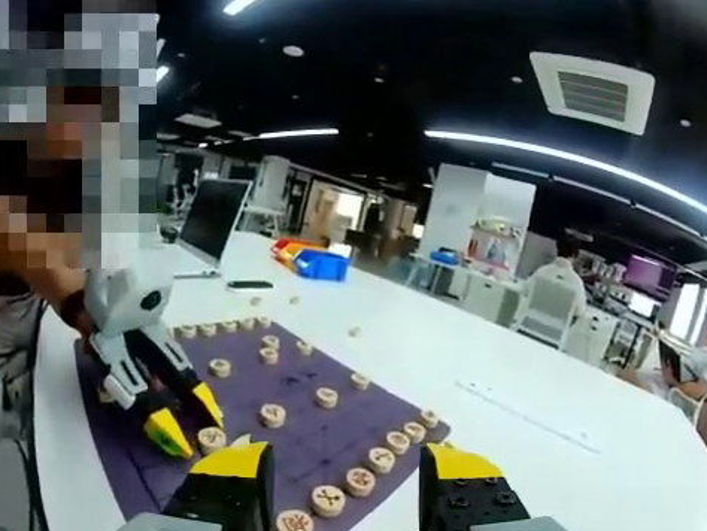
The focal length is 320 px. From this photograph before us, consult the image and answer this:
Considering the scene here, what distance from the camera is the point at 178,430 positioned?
206 mm

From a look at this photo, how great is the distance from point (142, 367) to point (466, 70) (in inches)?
121.69

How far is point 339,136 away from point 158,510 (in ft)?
18.858

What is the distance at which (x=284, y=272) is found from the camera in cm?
101.9

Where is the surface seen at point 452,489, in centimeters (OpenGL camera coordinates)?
(2.7, -5.9, -6.5)

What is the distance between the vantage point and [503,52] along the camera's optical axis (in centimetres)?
183.4

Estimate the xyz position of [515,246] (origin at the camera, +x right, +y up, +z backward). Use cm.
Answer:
(204.1, 28.0, -361.4)

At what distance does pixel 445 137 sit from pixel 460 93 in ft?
5.507

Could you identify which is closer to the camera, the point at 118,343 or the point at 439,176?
the point at 118,343

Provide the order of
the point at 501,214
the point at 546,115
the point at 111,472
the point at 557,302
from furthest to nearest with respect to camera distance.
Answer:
the point at 501,214 > the point at 546,115 > the point at 557,302 > the point at 111,472

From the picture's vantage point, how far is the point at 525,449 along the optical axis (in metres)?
0.324

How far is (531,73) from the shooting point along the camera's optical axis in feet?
6.356

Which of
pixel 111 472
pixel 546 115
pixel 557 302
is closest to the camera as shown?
pixel 111 472

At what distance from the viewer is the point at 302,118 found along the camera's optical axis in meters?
4.813

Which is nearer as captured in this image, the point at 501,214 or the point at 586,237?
the point at 501,214

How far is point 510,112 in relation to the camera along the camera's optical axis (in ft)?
9.110

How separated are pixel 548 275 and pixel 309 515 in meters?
2.736

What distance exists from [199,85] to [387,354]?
4862 millimetres

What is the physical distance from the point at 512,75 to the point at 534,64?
1.569ft

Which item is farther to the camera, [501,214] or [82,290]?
[501,214]

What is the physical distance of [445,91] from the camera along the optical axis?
114.43 inches

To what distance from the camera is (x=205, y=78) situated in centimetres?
347.4

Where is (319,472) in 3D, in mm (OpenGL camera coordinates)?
(-30, -187, -240)
